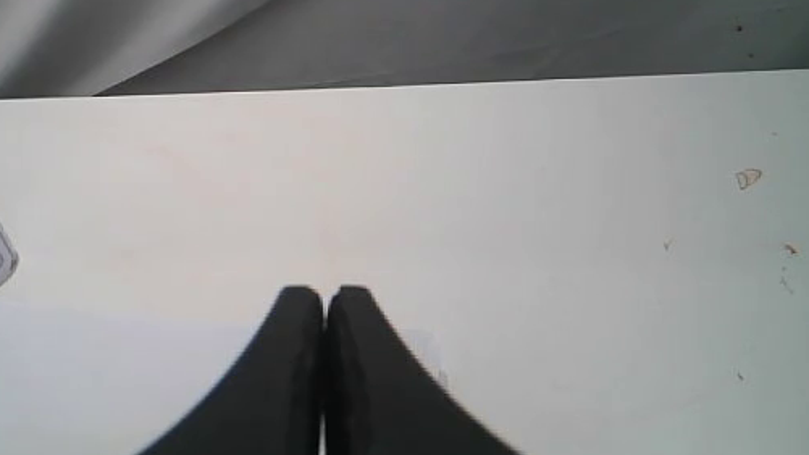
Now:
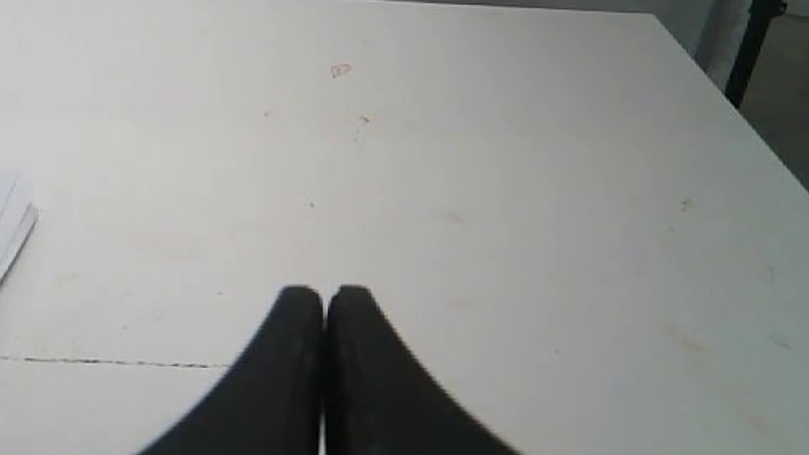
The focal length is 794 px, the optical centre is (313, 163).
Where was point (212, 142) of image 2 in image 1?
[608, 285]
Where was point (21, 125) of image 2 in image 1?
[415, 265]
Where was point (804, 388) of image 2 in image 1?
out of view
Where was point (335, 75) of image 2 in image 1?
[742, 185]
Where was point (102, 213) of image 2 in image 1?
[505, 377]
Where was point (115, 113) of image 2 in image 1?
[501, 249]
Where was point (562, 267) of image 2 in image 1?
out of view
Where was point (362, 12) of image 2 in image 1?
[766, 90]
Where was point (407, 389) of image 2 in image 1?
on the gripper
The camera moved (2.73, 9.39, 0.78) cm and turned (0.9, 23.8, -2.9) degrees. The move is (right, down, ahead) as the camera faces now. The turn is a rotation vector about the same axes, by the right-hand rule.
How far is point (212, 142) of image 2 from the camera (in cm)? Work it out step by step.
In image 1: (608, 285)
Lens distortion: small
With the camera's turn undone = (608, 285) rotated by (-0.9, -23.8, 2.9) degrees = (260, 296)
Disparity in y = 296 - 142 = 154 px
Pixels from centre = 296 - 163 = 133 px
Depth = (focal length * move down - pixels from centre * move ahead) / disparity = (794 * 9.39 - 133 * 0.78) / 154 = (7455.66 - 103.74) / 154 = 7351.92 / 154 = 47.7 cm
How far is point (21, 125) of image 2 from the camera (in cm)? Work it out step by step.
In image 1: (415, 265)
Lens distortion: small
With the camera's turn undone = (415, 265) rotated by (-0.9, -23.8, 2.9) degrees = (72, 278)
Disparity in y = 278 - 125 = 153 px
Pixels from centre = 278 - 163 = 115 px
Depth = (focal length * move down - pixels from centre * move ahead) / disparity = (794 * 9.39 - 115 * 0.78) / 153 = (7455.66 - 89.7) / 153 = 7365.96 / 153 = 48.1 cm
